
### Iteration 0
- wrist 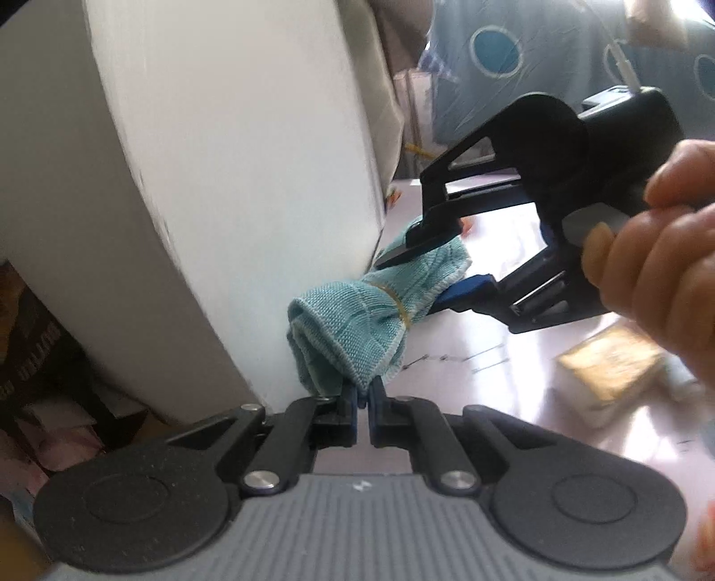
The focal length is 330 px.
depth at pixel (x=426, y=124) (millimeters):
1314
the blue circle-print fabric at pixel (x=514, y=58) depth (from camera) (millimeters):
927
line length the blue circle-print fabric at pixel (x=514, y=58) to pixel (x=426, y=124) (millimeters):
513

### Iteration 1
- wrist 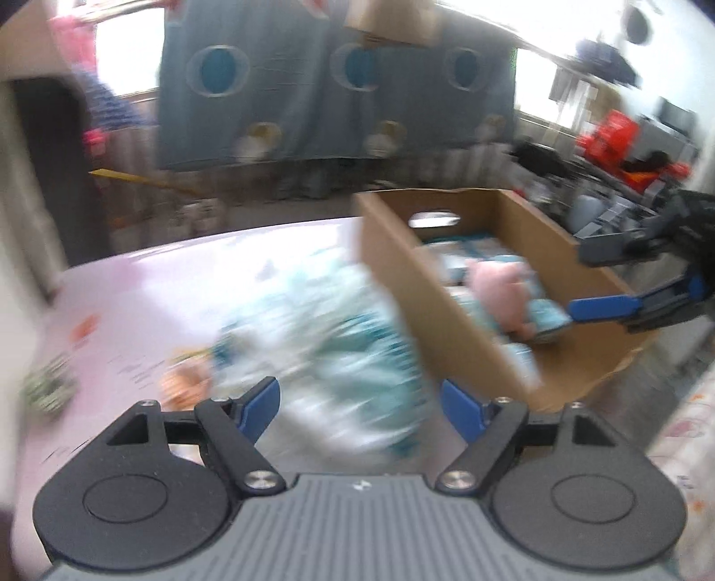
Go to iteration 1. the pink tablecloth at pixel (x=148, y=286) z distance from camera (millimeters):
436
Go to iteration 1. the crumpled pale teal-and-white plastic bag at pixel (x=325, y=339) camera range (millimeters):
284
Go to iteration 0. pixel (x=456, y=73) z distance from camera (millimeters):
1046
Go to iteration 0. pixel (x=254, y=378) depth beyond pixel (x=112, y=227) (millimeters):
66
